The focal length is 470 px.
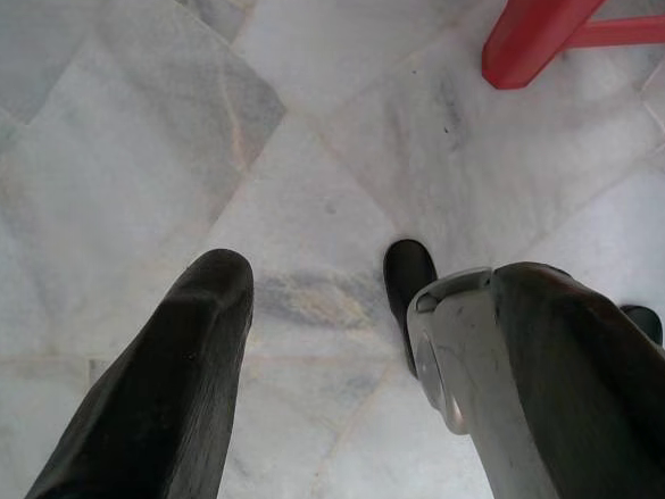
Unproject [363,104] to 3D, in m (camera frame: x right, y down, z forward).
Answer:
(0.043, -0.202, 0.642)

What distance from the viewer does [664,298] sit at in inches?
23.90

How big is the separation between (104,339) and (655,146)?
2.685 feet

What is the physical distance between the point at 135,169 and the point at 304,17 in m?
0.326

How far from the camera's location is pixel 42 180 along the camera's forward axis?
0.695m

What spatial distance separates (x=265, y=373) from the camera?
652mm

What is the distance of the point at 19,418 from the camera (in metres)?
0.692

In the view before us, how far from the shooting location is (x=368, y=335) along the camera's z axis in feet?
2.095

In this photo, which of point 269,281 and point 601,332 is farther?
point 269,281

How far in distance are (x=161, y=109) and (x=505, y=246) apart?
0.524 m

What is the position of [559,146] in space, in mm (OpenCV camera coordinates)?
(308, -140, 618)

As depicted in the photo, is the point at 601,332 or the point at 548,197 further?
the point at 548,197

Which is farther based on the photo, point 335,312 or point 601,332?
point 335,312

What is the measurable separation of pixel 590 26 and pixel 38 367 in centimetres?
85.5

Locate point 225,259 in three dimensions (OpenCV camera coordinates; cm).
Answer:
(-2.2, 0.2, 9.6)

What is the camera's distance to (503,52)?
1.861ft

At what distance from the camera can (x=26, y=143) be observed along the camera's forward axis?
70.0 centimetres

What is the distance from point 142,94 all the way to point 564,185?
0.611 m

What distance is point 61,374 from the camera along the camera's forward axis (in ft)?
2.251

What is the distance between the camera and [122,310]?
67.6 centimetres

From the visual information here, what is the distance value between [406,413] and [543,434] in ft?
1.944
